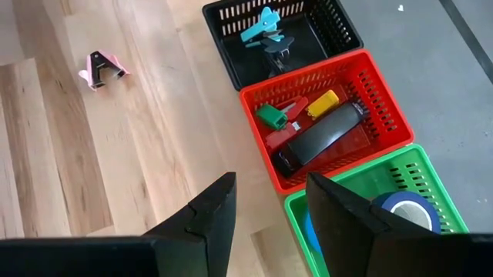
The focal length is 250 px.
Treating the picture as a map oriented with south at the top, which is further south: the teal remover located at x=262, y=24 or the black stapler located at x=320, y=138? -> the teal remover
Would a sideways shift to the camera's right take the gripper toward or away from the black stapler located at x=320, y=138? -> toward
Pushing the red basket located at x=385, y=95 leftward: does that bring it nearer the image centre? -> yes
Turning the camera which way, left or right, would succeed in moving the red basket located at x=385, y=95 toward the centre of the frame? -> right
